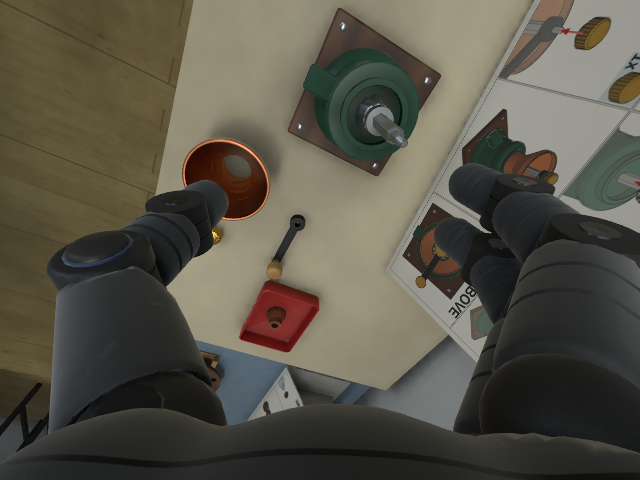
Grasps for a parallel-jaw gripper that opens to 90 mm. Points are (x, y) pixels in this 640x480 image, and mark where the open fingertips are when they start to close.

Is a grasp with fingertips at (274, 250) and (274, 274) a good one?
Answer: Yes

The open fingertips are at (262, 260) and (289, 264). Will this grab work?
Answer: Yes

